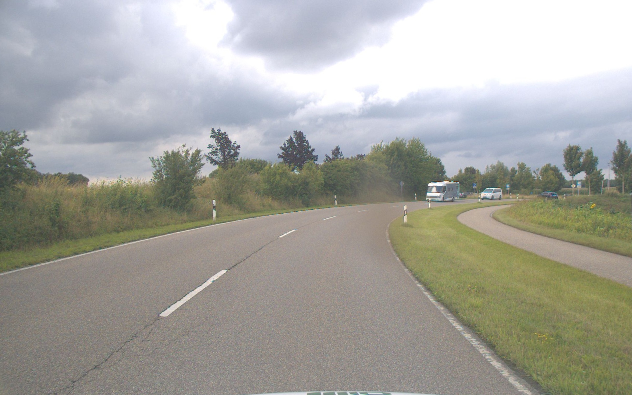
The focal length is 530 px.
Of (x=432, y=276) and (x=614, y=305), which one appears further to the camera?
(x=432, y=276)

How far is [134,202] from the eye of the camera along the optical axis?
23.0 m

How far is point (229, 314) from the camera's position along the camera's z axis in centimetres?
670

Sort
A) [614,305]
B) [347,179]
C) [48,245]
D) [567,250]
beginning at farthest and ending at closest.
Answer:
[347,179]
[567,250]
[48,245]
[614,305]

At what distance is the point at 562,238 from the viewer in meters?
19.8

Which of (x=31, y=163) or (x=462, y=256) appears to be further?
(x=31, y=163)

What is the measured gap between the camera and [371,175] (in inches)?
2712

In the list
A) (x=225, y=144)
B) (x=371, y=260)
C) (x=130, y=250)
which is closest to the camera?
(x=371, y=260)

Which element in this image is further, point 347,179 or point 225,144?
point 347,179

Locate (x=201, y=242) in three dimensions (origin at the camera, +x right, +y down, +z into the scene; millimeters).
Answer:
(-3546, 1375, 15803)

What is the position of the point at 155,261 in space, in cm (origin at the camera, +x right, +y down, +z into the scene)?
(-356, 138, 1143)

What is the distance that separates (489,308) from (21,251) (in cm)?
1126

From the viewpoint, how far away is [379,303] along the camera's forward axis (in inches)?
299

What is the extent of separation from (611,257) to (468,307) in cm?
893

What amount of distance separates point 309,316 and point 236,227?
52.2 feet

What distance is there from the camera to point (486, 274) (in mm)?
10381

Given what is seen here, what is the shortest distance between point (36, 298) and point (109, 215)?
13.0 m

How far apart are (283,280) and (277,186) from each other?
36340 mm

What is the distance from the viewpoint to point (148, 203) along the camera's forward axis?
25.3m

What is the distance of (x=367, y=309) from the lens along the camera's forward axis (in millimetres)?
7095

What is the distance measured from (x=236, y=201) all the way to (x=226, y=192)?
95 cm

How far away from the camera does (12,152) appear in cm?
1597

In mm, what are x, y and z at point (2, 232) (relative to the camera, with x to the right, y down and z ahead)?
(-7756, 894, 12935)
